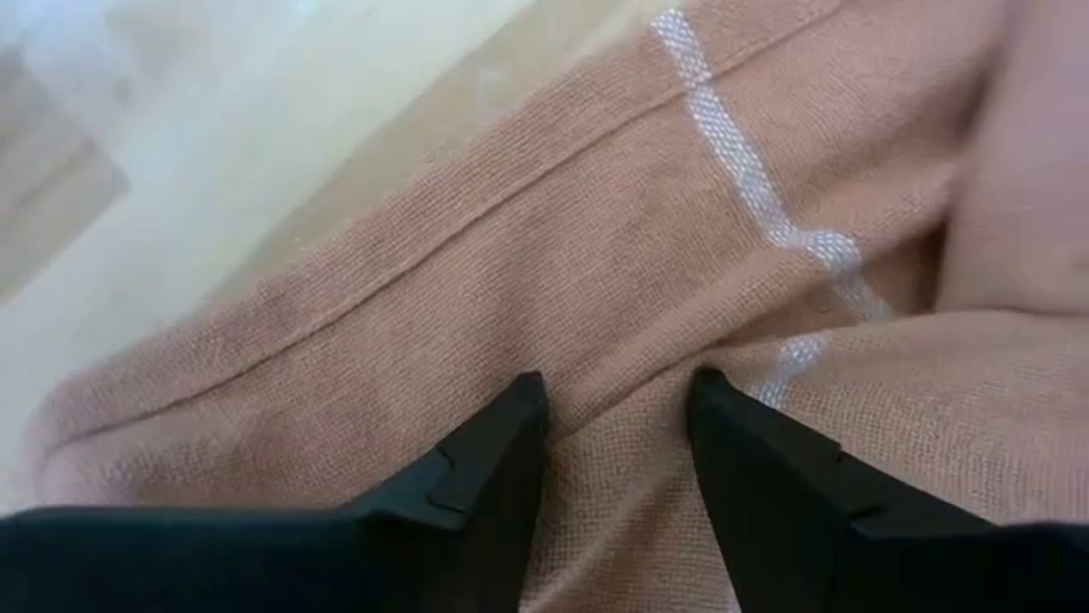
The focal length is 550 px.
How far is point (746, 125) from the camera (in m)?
0.108
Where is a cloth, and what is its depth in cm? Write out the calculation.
Location: (701, 215)
Endpoints: (36, 483), (1017, 228)
Span in the image = √((1017 − 36)² + (483 − 228)²) = 1014 px
True span ≈ 19.1 cm
Distance = focal length × true span / span in the image = 550 × 19.1 / 1014 = 10.4 cm
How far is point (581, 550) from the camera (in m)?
0.103
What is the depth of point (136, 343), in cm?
10.5
